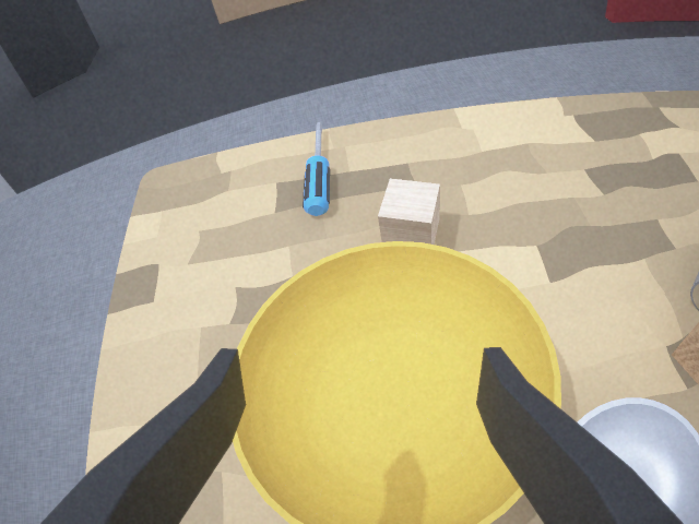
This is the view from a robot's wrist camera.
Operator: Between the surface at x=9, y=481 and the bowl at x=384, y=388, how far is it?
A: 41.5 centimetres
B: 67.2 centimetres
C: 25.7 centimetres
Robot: C
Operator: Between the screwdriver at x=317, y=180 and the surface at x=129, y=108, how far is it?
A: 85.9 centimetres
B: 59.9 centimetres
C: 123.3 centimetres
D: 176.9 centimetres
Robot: D
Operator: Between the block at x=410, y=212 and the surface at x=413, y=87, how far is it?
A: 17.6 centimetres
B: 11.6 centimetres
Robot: A
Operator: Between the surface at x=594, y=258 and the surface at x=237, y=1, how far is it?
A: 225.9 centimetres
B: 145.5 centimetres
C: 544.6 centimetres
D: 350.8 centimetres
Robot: A
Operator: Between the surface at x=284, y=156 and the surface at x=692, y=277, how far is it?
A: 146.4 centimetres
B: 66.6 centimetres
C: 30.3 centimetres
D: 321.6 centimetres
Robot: C
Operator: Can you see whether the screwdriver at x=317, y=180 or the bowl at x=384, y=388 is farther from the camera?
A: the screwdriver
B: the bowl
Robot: A
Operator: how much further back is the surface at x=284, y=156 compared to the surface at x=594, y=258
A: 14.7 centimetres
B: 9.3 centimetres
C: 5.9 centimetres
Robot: B
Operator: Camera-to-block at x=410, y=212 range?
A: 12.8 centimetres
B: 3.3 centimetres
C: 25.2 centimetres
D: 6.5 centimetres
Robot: C
